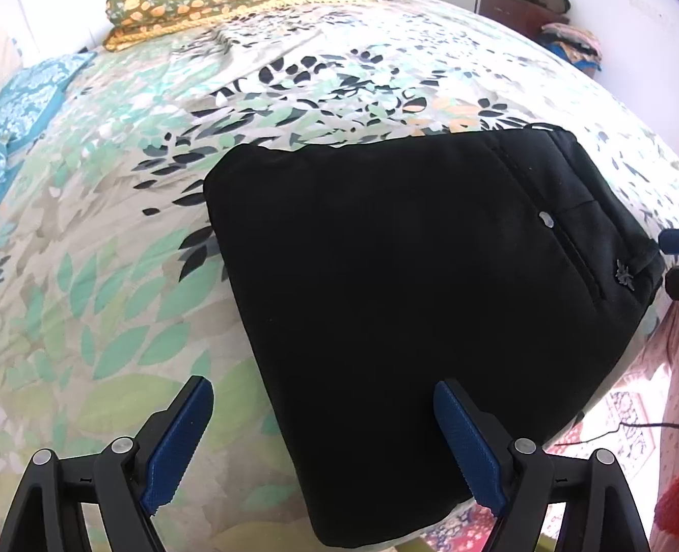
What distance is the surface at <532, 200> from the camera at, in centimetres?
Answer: 17.4
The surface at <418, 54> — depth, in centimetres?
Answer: 45.7
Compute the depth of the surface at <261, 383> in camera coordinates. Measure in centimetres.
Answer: 17.1
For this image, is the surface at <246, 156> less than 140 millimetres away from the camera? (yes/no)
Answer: No
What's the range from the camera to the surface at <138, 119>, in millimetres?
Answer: 377
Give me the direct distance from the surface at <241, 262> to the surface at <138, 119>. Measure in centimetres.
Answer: 41.4
